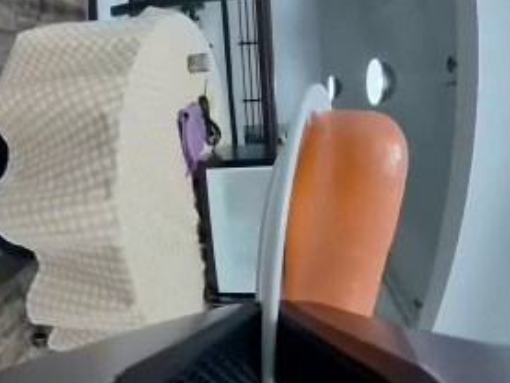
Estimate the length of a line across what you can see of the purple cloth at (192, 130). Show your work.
Actual size ~ 16.5 cm
Edges: (192, 104), (192, 170)
Size in pixels = 170 - 104 = 66 px
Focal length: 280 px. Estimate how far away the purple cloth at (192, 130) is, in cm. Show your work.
Depth = focal length * actual size / size in pixels = 280 * 16.5 / 66 = 70.0 cm
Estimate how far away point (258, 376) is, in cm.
9.4
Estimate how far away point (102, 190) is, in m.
0.359
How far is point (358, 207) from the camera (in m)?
0.104
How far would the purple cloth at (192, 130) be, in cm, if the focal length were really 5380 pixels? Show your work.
Depth = focal length * actual size / size in pixels = 5380 * 16.5 / 66 = 1345.0 cm
